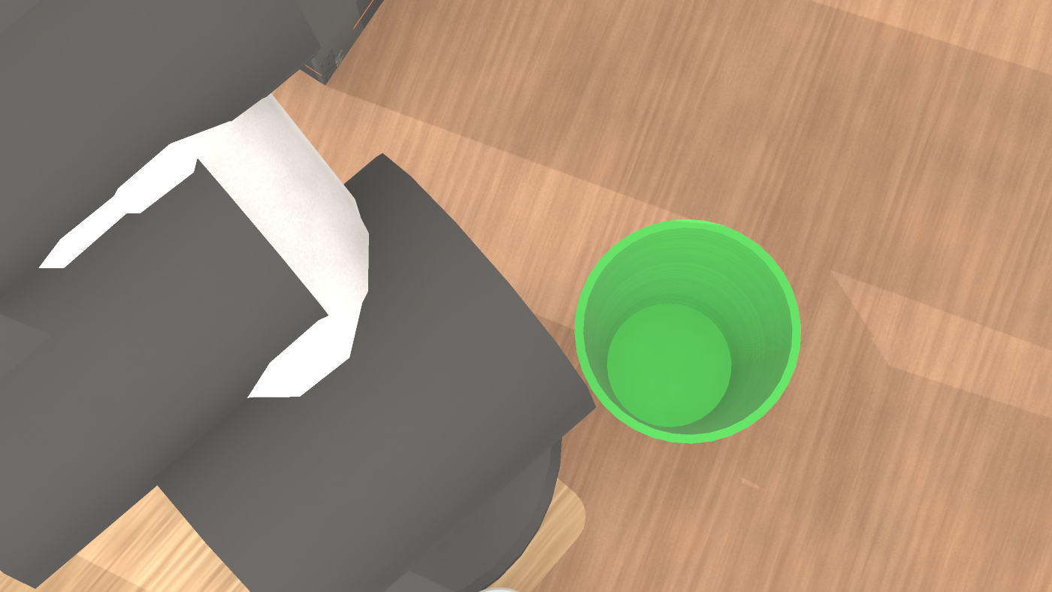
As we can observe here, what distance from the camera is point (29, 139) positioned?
1.718 feet

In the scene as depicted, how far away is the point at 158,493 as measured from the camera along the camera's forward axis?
80.0 centimetres

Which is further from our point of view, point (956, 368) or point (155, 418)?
point (956, 368)

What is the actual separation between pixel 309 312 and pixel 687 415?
0.842ft

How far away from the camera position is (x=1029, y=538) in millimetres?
798

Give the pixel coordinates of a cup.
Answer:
(687, 331)

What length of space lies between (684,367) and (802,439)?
0.176 feet

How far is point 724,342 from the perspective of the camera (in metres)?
0.806

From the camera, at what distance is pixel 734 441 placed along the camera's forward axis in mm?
804

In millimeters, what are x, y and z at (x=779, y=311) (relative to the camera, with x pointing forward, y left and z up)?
(724, -89, -5)

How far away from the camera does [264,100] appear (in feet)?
1.915

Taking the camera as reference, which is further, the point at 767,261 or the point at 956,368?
the point at 956,368

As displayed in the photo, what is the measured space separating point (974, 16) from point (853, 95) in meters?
0.060

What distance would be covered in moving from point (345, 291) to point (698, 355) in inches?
9.59

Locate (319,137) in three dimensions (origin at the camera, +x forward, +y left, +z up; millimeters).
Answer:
(823, 82, 63)

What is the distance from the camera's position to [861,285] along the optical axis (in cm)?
81.3

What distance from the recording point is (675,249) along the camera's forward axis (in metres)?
0.739

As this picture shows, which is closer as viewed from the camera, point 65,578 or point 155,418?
point 155,418
